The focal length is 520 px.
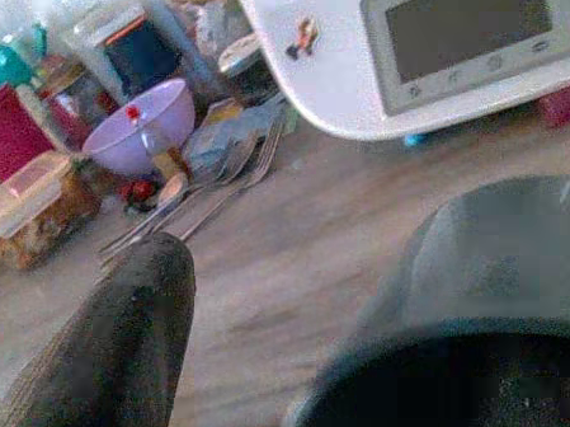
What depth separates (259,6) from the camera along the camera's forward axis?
0.392m

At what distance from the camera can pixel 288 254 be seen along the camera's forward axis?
1.112ft

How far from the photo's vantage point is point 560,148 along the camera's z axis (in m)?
0.291

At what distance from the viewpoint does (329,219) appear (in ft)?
1.144

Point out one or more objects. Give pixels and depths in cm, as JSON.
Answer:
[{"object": "white appliance", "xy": [441, 18], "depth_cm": 32.9}, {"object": "dark cup", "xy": [493, 361], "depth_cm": 7.9}]

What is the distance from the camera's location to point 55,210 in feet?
1.785

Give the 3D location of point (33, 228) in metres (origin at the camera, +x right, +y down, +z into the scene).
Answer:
(-0.268, 0.016, 0.538)

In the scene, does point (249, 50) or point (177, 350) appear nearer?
point (177, 350)

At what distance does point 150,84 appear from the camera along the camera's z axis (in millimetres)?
655

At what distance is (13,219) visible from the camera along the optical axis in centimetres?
51.0

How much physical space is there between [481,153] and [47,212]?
17.20 inches

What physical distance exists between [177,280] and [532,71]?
28.7cm

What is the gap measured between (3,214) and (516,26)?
1.581ft

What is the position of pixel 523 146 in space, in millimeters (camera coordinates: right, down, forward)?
(141, -39, 307)

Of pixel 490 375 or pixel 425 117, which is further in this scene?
pixel 425 117

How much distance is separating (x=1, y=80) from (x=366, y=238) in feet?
1.985

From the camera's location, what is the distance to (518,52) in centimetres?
30.7

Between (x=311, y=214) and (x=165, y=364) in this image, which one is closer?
(x=165, y=364)
